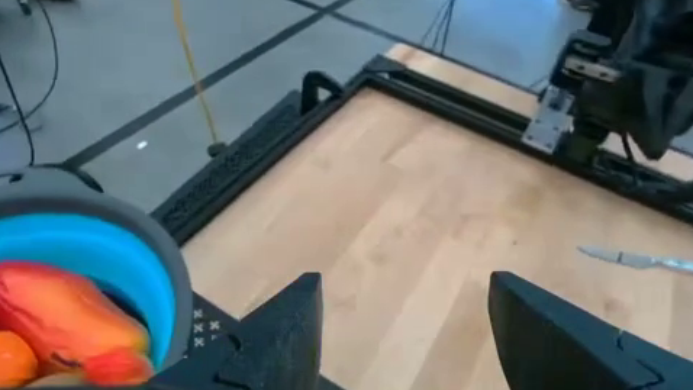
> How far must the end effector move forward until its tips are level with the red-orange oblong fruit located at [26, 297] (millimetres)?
The fingertips would come level with the red-orange oblong fruit located at [26, 297] after a forward move of 136 millimetres.
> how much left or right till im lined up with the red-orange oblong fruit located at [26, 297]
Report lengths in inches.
The left/right gap between the gripper fingers and the red-orange oblong fruit located at [26, 297] measures 8.0 inches to the left.
